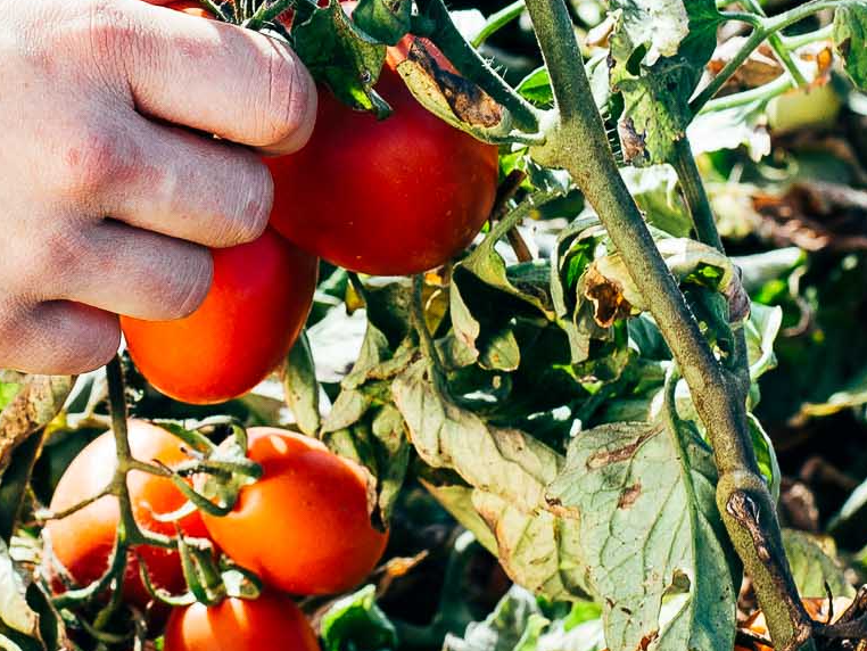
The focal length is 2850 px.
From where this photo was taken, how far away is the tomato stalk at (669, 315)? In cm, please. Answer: 69.6cm
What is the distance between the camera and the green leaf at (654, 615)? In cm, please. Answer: 70.0cm
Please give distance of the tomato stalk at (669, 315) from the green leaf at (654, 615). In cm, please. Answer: 7.4cm
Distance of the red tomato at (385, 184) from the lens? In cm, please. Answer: 71.2cm
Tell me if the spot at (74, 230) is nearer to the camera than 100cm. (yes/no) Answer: yes
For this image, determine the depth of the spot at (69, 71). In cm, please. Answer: 67.8cm
